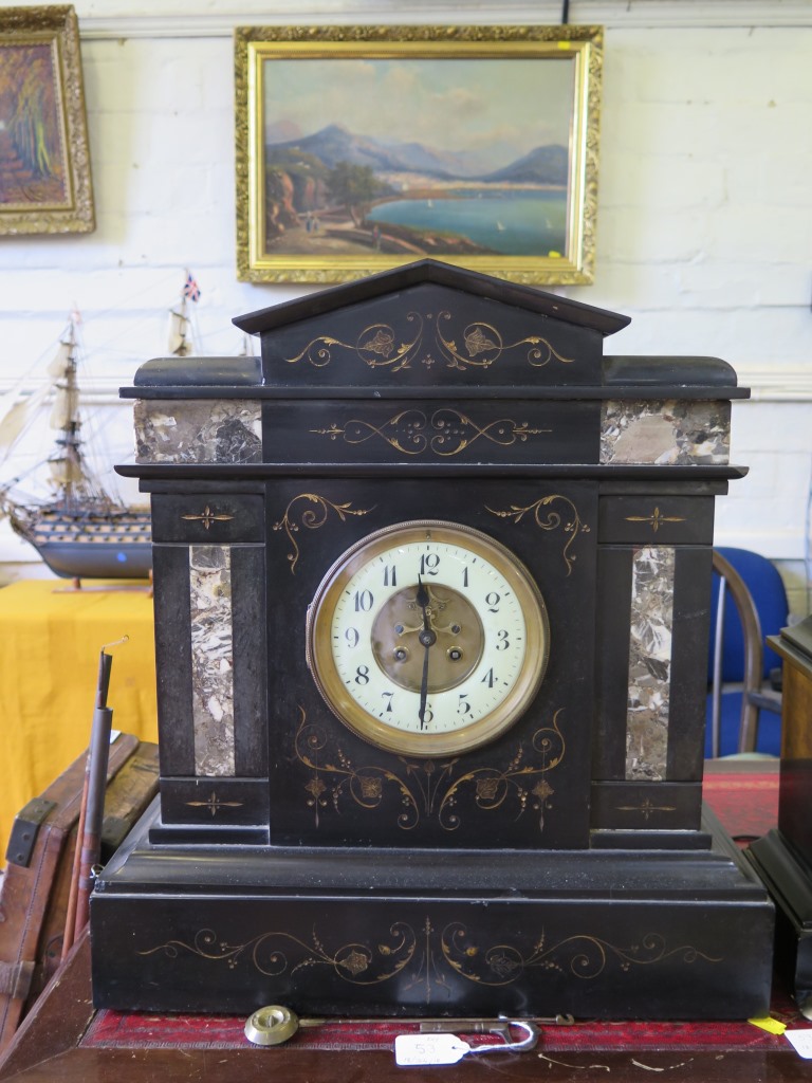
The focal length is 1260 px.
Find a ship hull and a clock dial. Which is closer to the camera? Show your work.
Ship hull: pixel (89, 543), depth: about 170.4 cm
Clock dial: pixel (426, 639), depth: about 81.7 cm
Depths: 81.7 < 170.4
Answer: clock dial
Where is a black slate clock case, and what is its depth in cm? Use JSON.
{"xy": [502, 813], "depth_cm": 83.2}
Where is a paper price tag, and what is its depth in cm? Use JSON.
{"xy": [430, 1048], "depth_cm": 76.2}
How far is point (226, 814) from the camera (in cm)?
84.1
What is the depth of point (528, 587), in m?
0.813
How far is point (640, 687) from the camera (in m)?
0.830
